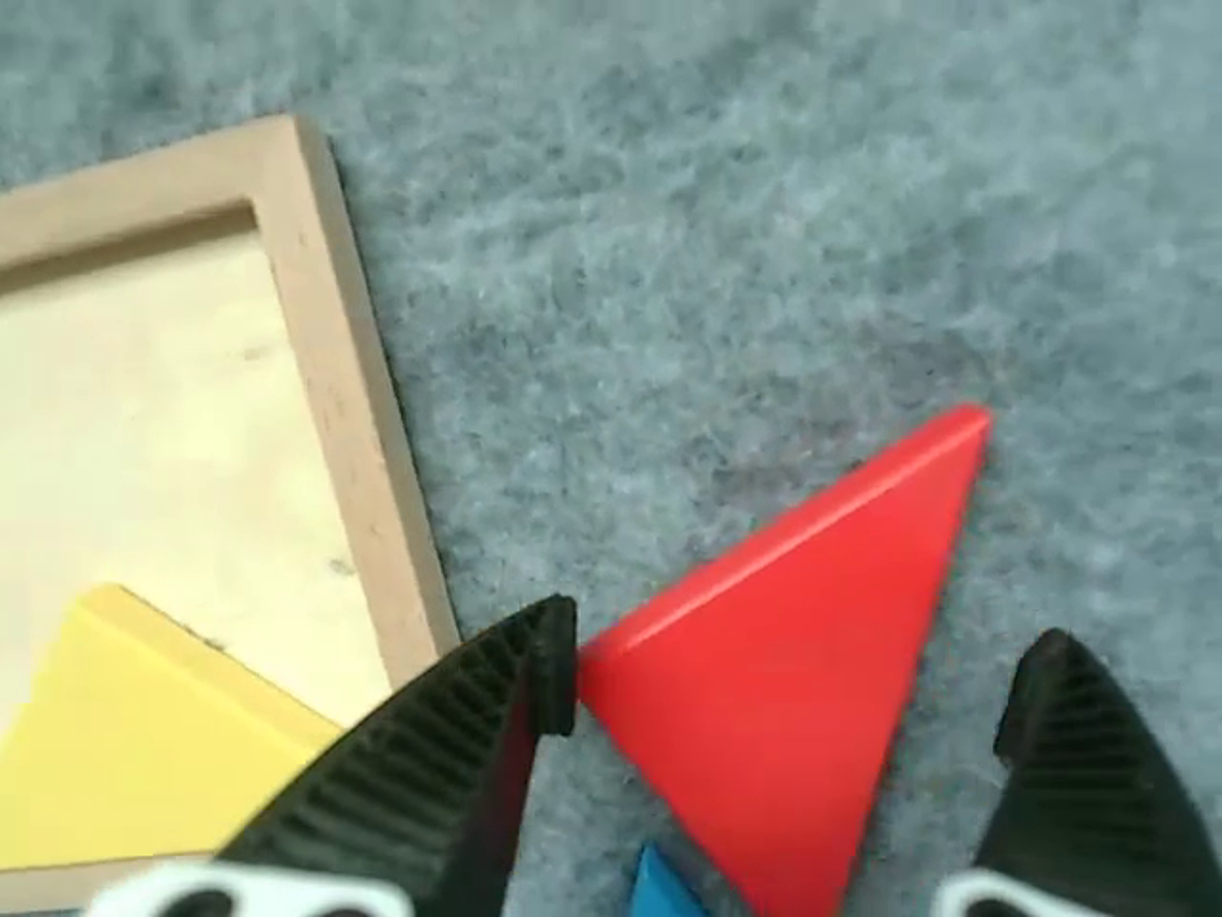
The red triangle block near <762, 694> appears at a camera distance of 12 cm.
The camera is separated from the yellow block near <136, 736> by 14 cm.
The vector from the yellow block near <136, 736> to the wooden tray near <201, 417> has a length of 5 cm.
